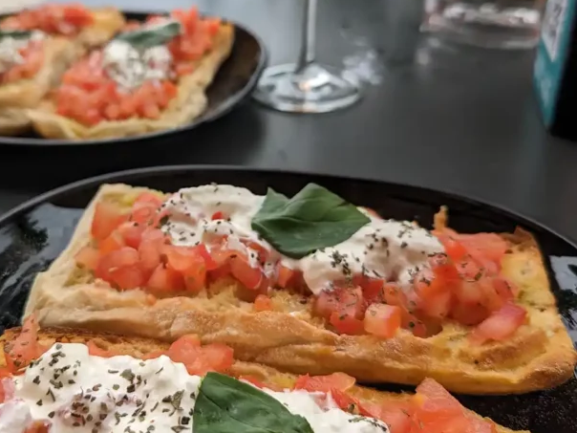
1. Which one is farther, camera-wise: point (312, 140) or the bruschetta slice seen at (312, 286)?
point (312, 140)
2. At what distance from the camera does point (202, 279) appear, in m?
0.464
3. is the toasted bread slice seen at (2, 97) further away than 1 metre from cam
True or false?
False
